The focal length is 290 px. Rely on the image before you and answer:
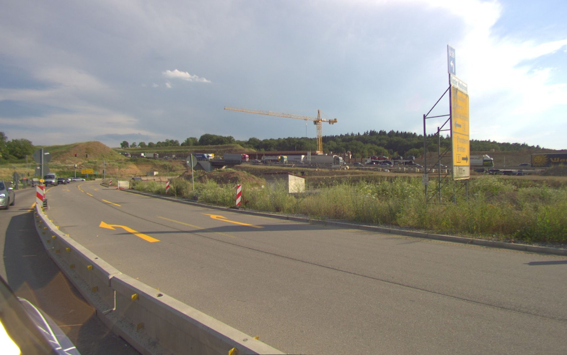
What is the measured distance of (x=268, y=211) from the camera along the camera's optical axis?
13494mm

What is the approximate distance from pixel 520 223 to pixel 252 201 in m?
11.0

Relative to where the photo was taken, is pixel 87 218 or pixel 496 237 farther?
pixel 87 218

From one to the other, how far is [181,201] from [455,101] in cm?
1681

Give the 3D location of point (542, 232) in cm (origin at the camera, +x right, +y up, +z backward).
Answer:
(616, -128, -690)

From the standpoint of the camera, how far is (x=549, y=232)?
6765mm

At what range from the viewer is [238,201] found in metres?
14.4

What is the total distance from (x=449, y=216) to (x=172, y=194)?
1992cm

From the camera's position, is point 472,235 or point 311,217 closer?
point 472,235

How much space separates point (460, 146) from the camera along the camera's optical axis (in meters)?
10.0

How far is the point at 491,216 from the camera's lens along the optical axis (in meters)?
8.06

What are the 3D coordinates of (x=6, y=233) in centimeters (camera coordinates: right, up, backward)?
(-790, -160, -854)

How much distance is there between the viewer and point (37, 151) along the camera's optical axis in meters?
15.1

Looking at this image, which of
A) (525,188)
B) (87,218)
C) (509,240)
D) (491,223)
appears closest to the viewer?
(509,240)

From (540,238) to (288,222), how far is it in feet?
22.9

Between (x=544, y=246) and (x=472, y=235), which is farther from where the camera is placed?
(x=472, y=235)

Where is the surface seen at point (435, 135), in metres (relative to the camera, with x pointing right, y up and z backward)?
(5.43, 1.38, -10.25)

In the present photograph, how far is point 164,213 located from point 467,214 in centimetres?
1198

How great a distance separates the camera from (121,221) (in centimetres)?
1100

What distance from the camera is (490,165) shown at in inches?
3090

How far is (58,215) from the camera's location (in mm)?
12915

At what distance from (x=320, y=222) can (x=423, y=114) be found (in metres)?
5.15

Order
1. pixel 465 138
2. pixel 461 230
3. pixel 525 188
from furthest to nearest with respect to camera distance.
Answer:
pixel 525 188, pixel 465 138, pixel 461 230
